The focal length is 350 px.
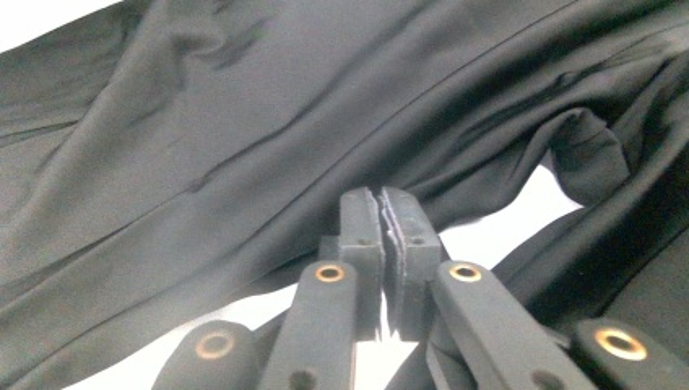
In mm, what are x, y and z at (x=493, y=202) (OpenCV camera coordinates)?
(41, 2, 97)

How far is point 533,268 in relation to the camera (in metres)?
0.083

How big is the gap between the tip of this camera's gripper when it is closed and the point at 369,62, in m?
0.060

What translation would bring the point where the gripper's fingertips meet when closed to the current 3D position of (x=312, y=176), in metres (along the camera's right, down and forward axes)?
(-0.019, -0.013, 0.006)

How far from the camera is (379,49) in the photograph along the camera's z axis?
135 millimetres

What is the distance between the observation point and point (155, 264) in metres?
0.111

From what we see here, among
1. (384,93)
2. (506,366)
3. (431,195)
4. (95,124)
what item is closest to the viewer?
(506,366)

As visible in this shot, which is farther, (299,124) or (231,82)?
(231,82)

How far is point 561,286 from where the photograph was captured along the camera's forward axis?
0.266 feet

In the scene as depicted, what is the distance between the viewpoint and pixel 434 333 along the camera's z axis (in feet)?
0.235

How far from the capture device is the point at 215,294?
0.338 ft

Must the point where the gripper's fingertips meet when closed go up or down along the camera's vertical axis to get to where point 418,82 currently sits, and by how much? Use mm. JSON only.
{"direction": "up", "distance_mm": 46}

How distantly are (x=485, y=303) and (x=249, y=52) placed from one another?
0.485 feet

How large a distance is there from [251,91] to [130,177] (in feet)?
0.191

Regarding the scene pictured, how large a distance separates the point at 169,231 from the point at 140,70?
92mm

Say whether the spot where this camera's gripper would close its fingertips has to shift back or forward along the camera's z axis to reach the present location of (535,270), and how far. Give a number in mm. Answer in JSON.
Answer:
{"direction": "back", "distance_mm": 30}

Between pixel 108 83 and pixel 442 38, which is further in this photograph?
pixel 108 83

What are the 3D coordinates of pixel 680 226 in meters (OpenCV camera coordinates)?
(0.098, 0.009, 0.103)

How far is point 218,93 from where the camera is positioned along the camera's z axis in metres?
0.154

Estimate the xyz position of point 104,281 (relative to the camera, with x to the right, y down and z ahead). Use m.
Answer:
(-0.075, 0.027, 0.109)

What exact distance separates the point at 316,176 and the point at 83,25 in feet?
0.555

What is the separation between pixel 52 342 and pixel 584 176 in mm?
171

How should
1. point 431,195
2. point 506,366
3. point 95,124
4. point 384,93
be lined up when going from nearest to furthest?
point 506,366, point 431,195, point 384,93, point 95,124

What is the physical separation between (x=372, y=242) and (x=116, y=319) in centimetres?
8.3

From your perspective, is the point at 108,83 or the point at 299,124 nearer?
the point at 299,124

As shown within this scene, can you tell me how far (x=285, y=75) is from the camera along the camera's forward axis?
146 millimetres

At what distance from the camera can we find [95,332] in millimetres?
101
